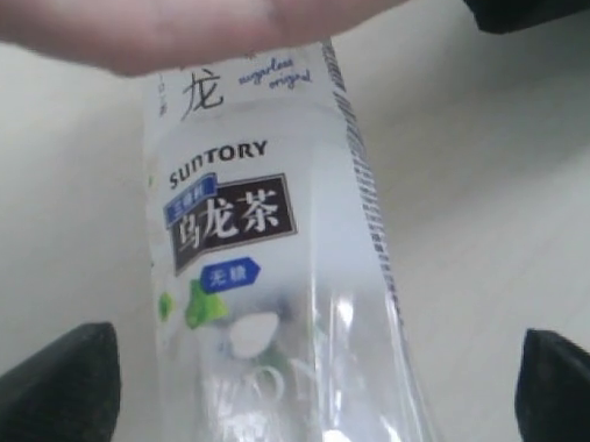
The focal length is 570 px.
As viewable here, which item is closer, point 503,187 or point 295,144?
point 295,144

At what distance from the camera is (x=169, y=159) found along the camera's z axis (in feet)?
0.48

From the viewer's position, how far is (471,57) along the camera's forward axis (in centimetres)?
23.8

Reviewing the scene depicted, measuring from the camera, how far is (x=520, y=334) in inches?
7.23

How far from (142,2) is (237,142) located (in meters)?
0.05

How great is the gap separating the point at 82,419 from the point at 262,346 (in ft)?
0.12

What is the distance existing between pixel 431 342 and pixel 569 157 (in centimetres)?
9.5

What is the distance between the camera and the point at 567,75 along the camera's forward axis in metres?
0.23

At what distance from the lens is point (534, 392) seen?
0.11 meters

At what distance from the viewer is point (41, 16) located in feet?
0.28

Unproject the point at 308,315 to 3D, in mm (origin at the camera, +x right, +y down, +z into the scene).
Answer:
(3, 20, 120)

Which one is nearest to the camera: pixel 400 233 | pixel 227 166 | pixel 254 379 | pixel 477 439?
pixel 254 379

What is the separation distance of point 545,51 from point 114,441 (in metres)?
0.22

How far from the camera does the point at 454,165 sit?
213 millimetres

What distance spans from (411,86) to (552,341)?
0.473ft

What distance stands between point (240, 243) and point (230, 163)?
2.1 centimetres

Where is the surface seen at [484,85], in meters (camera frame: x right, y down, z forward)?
(0.077, -0.055, 0.231)

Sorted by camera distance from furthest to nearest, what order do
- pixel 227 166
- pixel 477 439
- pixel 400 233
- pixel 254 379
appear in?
pixel 400 233 → pixel 477 439 → pixel 227 166 → pixel 254 379

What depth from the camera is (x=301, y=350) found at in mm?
117

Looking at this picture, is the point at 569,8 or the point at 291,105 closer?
the point at 291,105

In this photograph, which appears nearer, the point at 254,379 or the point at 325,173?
the point at 254,379

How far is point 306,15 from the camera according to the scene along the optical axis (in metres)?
0.11

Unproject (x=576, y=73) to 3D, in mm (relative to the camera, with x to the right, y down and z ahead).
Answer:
(117, -61, 235)
